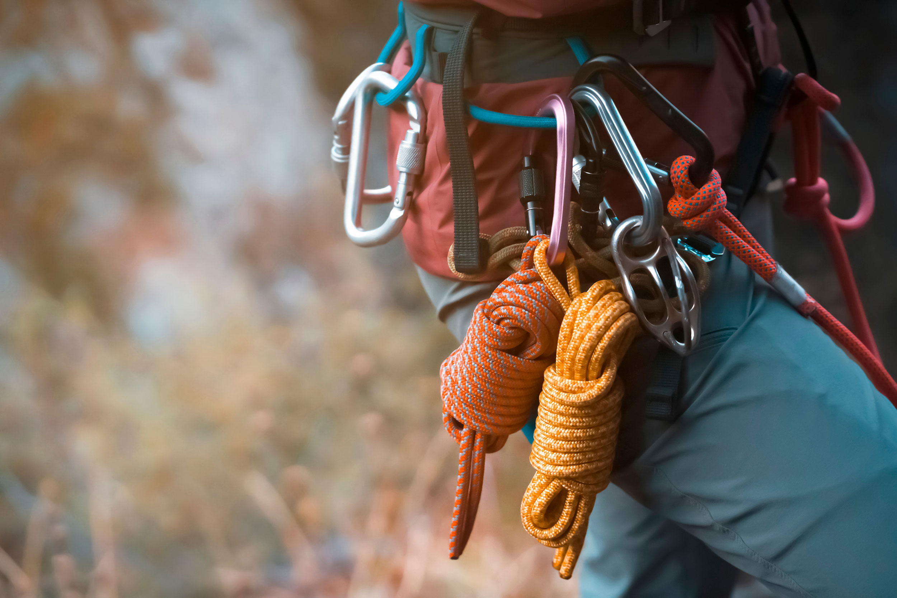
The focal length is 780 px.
Q: How much distance separates the camera from the pink carabiner @ 560,174 (cm)?
A: Close to 48.0 cm.
Q: Let me know the depth of the point at 702,61. (Unit: cm)
A: 49.8 cm or so.
Q: Please report the distance between the lens and the point at 529,178. (Unit: cm)
A: 49.7 cm from the camera.
Q: From where this photo was taken, how far away is the coiled orange rope @ 577,418 (cm)?
A: About 47.3 cm from the camera.
Q: Are the camera and the point at 754,435 separated by more than 40 cm? Yes or no?
A: Yes.
Q: What's the straight distance from the pink carabiner @ 560,174 over to the coiled orange rope @ 577,418 (cm)?
A: It's about 15.0 cm.
Q: From the camera, how far is the point at 664,53 (cm)?
A: The depth is 49.2 cm.
Q: what is distance between the point at 754,435 and the point at 702,61
(Unit: cm)
A: That's roughly 23.7 cm.
